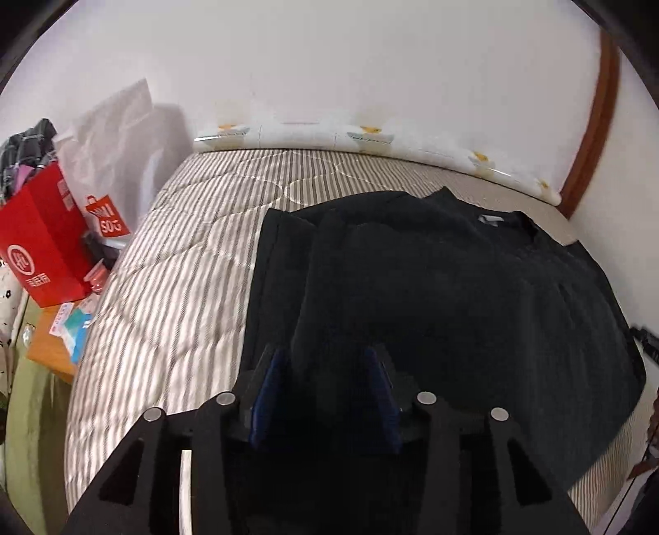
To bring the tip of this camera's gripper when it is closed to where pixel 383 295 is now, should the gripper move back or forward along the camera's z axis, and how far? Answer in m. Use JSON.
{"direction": "forward", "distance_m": 0.044}

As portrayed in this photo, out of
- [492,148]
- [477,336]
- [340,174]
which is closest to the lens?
[477,336]

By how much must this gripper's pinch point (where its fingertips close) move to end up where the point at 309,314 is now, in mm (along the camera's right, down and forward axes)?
(-10, -14, 27)

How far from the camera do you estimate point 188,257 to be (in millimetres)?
208

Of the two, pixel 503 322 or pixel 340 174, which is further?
pixel 340 174

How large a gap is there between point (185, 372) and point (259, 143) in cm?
35.8

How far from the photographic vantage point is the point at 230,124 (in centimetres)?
36.4

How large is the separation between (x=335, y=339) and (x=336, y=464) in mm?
74

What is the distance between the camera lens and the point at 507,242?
0.256 metres

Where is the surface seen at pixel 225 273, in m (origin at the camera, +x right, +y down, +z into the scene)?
(-0.084, -0.007, 0.200)

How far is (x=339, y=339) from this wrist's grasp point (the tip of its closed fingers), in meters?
0.023

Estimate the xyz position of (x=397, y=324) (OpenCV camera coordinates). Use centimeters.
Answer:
(4.8, 2.8, 16.5)

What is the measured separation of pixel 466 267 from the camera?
20.4 cm

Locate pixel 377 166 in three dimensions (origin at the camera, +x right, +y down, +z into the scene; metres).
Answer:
(0.082, -0.185, 0.371)

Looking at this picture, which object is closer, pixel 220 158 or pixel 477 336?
pixel 477 336

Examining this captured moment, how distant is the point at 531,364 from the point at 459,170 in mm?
397

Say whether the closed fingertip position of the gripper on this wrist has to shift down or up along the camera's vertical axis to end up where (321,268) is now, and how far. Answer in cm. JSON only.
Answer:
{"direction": "up", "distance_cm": 4.4}

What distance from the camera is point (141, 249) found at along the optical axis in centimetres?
20.9

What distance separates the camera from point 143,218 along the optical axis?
242 mm

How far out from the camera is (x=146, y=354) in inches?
5.73

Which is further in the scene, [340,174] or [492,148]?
[492,148]

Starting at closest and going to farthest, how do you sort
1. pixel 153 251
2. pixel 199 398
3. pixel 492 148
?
pixel 199 398 < pixel 153 251 < pixel 492 148

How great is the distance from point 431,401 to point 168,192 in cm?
35.6

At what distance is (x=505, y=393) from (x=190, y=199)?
0.369 metres

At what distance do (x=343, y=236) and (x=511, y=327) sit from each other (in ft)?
0.538

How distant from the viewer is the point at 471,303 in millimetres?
181

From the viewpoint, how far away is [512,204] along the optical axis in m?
0.369
